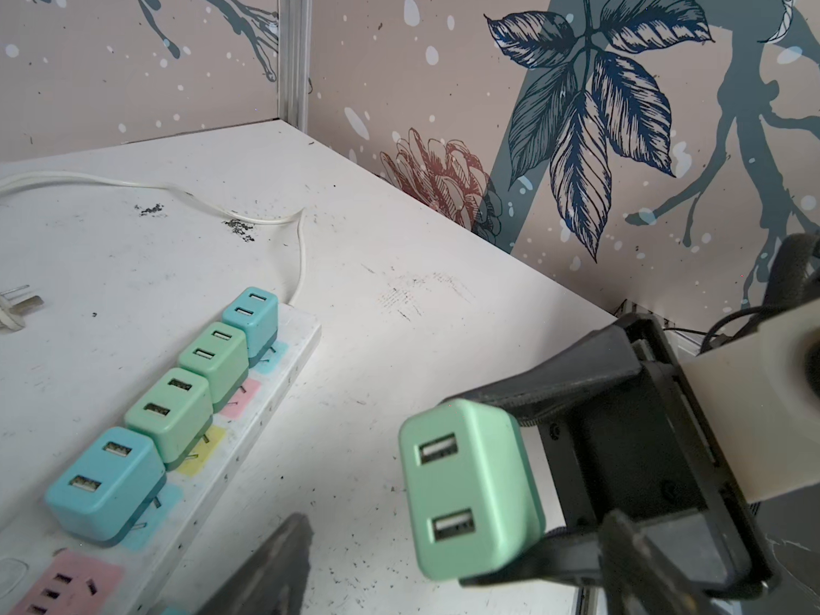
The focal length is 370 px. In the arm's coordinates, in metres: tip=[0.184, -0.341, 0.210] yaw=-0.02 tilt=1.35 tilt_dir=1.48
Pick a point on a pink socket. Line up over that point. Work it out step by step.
Pink socket: at (60, 594)
Where the gripper would land: (450, 531)
Offset right in the picture: about -0.151 m
Offset up in the picture: about 0.021 m, after correcting for the viewing angle (in raw pixels, the point is below the landing spot)
Picture right, in the arm's axes = (cos(yaw), sin(yaw)) = (cos(-0.02), sin(-0.02)) = (1.000, -0.020)
Picture up, in the arm's axes = (-sin(yaw), cos(yaw)) = (0.020, 1.000)
Move = offset right * picture right + offset up * picture up = -0.151 * (1.000, -0.020) + 0.021 * (0.020, 1.000) = (-0.151, 0.024) m
Target = tip + move = (0.184, -0.341) + (-0.151, 0.024) = (0.033, -0.317) m
Length of the move = sqrt((-0.151)^2 + 0.024^2) = 0.153 m
Lined up before the move (within 0.02 m)? 0.153 >= 0.02, so no
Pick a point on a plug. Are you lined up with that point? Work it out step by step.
Plug: at (471, 487)
Where the gripper would land: (450, 531)
Offset right in the picture: about 0.003 m
Offset up in the picture: about 0.007 m
Picture right, in the arm's axes = (cos(yaw), sin(yaw)) = (cos(-0.02), sin(-0.02)) = (1.000, -0.020)
Picture up, in the arm's axes = (-sin(yaw), cos(yaw)) = (0.020, 1.000)
Move = offset right * picture right + offset up * picture up = 0.003 * (1.000, -0.020) + 0.007 * (0.020, 1.000) = (0.003, 0.007) m
Target = tip + move = (0.184, -0.341) + (0.003, 0.007) = (0.187, -0.334) m
Length of the move = sqrt(0.003^2 + 0.007^2) = 0.008 m
Lined up (within 0.02 m)? 0.008 < 0.02, so yes
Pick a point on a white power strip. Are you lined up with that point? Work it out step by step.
White power strip: at (271, 407)
Where the gripper would land: (450, 531)
Offset right in the picture: about -0.095 m
Offset up in the picture: about 0.147 m
Picture right, in the arm's axes = (cos(yaw), sin(yaw)) = (cos(-0.02), sin(-0.02)) = (1.000, -0.020)
Picture up, in the arm's axes = (-sin(yaw), cos(yaw)) = (0.020, 1.000)
Move = offset right * picture right + offset up * picture up = -0.095 * (1.000, -0.020) + 0.147 * (0.020, 1.000) = (-0.092, 0.149) m
Target = tip + move = (0.184, -0.341) + (-0.092, 0.149) = (0.092, -0.192) m
Length of the move = sqrt((-0.092)^2 + 0.149^2) = 0.175 m
Lined up (within 0.02 m)? 0.175 >= 0.02, so no
